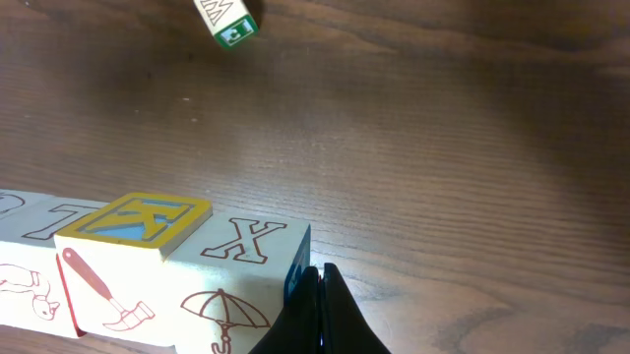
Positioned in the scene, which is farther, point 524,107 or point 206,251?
point 524,107

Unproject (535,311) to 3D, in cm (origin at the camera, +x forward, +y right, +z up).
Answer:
(23.5, 16.6, -10.1)

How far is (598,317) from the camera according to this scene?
0.756 feet

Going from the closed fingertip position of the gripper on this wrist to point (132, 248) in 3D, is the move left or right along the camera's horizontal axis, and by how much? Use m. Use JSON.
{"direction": "left", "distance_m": 0.044}

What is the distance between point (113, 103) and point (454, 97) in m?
0.270

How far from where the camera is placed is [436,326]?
24.2 centimetres

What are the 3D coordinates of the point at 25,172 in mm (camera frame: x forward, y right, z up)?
(271, -246, 3)

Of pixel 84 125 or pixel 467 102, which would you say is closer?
pixel 467 102

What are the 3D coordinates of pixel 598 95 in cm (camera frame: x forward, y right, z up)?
(22.5, 20.4, 5.7)

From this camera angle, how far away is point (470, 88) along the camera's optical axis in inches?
9.20

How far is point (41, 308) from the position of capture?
0.306 feet

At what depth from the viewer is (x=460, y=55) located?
0.234 m

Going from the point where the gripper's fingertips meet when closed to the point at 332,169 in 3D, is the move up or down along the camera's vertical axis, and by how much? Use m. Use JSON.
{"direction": "up", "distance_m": 0.040}

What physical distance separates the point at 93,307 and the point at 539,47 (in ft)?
0.970

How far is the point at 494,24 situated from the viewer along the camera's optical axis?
231mm

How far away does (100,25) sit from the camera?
26.0 centimetres

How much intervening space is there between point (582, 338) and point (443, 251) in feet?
0.385

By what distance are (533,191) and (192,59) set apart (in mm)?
278

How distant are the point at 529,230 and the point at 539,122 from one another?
7.9 cm

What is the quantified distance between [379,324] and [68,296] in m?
0.214

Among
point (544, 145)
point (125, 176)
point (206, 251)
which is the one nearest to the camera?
point (206, 251)

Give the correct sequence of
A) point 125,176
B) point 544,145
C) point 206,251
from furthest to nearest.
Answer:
point 125,176
point 544,145
point 206,251

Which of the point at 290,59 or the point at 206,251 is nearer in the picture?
the point at 206,251

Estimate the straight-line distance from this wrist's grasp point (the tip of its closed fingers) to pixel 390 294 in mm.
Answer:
171

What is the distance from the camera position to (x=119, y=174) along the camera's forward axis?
0.860ft

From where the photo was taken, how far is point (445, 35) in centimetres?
23.4

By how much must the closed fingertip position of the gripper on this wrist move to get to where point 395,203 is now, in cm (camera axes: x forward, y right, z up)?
(14.7, 6.3, 1.4)
